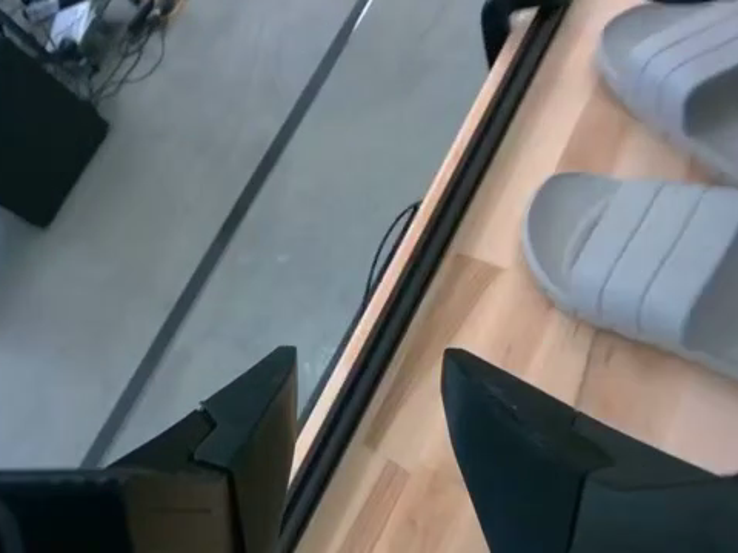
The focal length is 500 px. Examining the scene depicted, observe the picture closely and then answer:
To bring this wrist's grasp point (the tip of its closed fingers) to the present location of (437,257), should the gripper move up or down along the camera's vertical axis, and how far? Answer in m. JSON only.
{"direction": "up", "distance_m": 0.036}

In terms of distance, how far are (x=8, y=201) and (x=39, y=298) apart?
1.619 feet

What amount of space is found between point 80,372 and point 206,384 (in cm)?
62.6

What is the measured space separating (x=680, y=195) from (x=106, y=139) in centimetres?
257.6

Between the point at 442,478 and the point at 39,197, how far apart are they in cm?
251.6

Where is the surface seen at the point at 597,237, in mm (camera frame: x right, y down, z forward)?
(147, -25, 337)

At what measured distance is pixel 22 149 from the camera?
83.01 inches

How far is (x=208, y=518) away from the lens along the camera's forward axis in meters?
0.049

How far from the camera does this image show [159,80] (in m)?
2.366

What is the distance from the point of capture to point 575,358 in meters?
0.357

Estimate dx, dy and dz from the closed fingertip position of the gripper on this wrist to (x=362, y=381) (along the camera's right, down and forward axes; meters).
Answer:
(-0.007, 0.062, 0.281)

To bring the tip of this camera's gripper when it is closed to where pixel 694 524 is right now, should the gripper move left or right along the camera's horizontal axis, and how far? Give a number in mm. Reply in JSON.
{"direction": "right", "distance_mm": 28}

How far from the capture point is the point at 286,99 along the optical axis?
192.8 centimetres

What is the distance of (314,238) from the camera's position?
1.576m

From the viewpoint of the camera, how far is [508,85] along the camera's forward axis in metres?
0.457

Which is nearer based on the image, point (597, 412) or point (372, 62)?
point (597, 412)

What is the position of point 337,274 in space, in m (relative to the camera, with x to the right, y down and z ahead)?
(-0.098, -0.007, 1.481)

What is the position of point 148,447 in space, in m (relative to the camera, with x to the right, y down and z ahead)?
(-0.028, 0.022, 0.061)

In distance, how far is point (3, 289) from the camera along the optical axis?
216.9 cm

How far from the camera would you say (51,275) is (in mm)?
2072

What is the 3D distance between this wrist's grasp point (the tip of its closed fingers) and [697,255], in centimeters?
26.8

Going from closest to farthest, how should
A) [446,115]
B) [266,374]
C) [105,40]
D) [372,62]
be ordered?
[266,374] → [446,115] → [372,62] → [105,40]

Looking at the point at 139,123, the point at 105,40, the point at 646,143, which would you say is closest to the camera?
the point at 646,143

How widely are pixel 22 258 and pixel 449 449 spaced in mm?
2522

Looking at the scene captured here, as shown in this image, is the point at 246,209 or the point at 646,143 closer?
the point at 646,143

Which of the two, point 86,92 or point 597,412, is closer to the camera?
point 597,412

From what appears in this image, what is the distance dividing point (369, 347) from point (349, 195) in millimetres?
1241
